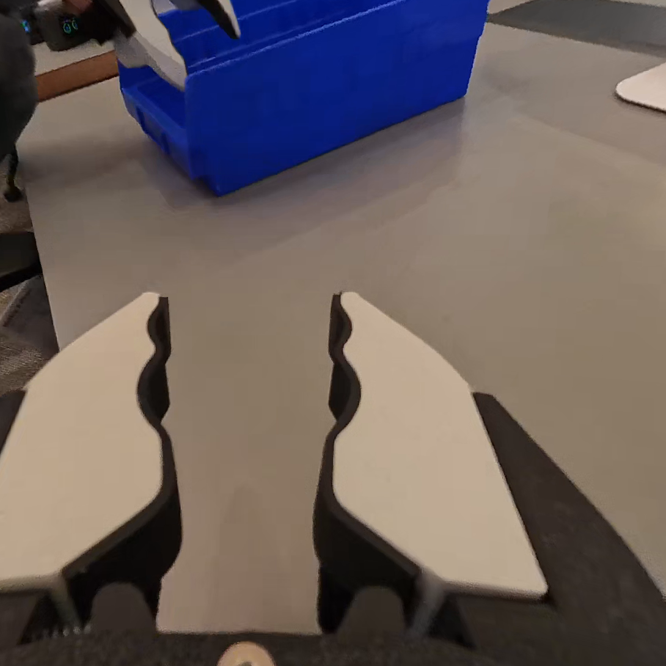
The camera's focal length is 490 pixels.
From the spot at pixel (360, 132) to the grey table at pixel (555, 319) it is 25.6 cm.
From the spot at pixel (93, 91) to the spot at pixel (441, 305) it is 61.7 cm.
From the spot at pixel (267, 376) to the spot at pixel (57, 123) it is 52.7 cm.
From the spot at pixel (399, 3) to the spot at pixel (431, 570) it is 42.9 cm.
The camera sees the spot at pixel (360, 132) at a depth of 45.1 cm.
